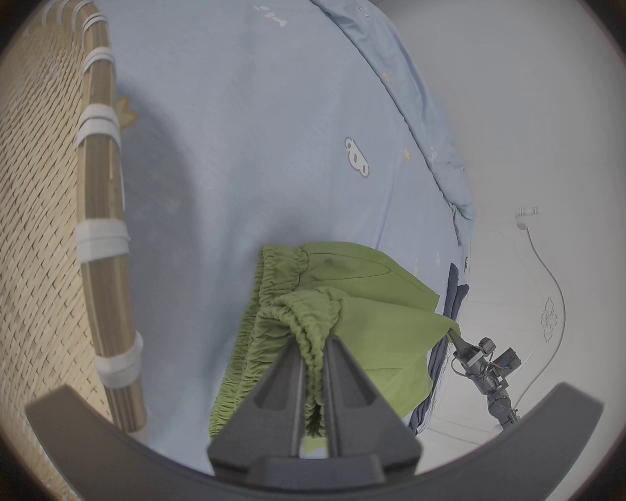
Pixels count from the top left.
* **camera distance point <291, 225> minus point <183, 236>:** 0.049 meters.
* **distance camera to point <183, 391>:** 0.083 meters.
* **depth margin point <436, 108> over point <295, 227>:** 0.249 meters.
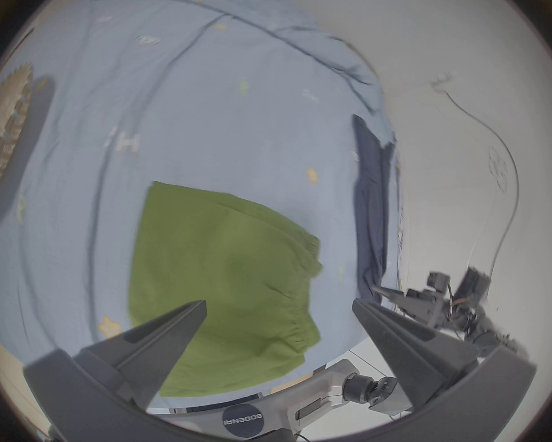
* **camera distance point <339, 213> minus point <185, 218>:** 0.192 meters.
* **distance camera to point <341, 363>:** 0.359 meters.
* **depth margin point <416, 143> over point <321, 324>:** 0.359 meters.
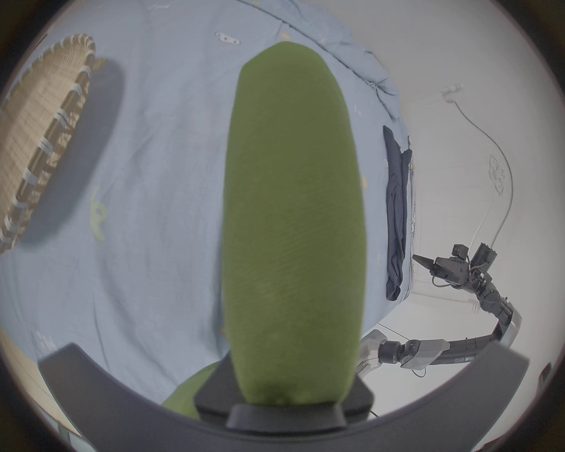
* **distance camera to point <213, 102>:** 0.161 meters.
* **depth margin point <412, 264> over point <207, 149>:** 0.525 meters.
